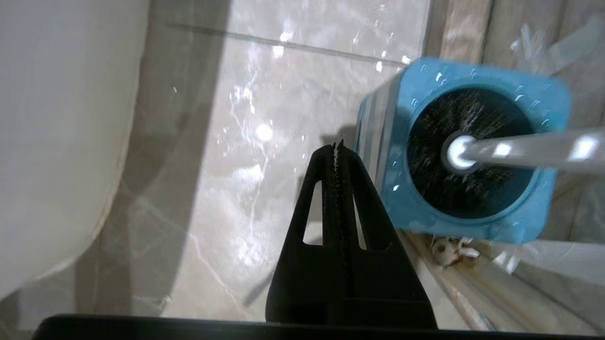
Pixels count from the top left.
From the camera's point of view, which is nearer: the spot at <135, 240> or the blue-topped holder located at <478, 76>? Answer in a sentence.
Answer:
The blue-topped holder located at <478, 76> is closer.
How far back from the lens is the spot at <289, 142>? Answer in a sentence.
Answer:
The camera is 33.7 cm from the spot at <289, 142>.
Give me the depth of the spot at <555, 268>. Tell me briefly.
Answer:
17.4 cm, roughly.
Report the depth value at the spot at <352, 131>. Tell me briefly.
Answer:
Somewhere near 33.9 cm.
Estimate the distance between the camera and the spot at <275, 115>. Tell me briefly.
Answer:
33.3 cm.
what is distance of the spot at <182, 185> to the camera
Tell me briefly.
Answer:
33.9 cm from the camera.
